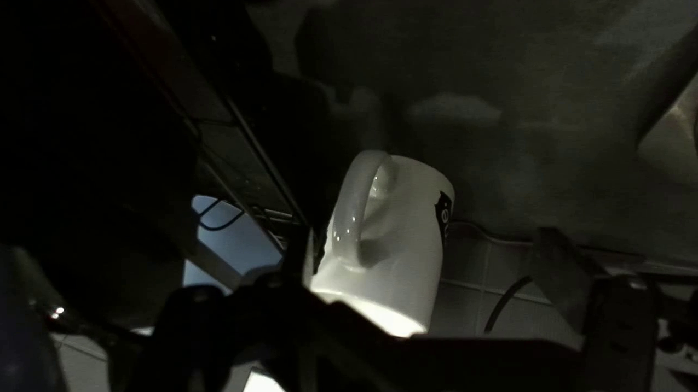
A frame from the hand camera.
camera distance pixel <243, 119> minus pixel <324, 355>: 12.7 centimetres
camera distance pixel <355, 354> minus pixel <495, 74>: -12.4 centimetres
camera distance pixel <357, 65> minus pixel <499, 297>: -9.4 centimetres
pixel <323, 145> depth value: 30.1 centimetres
